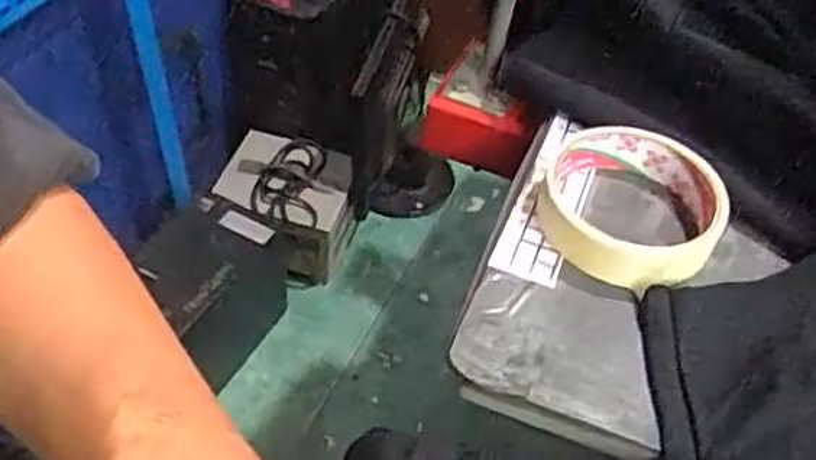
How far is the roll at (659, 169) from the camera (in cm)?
41.3
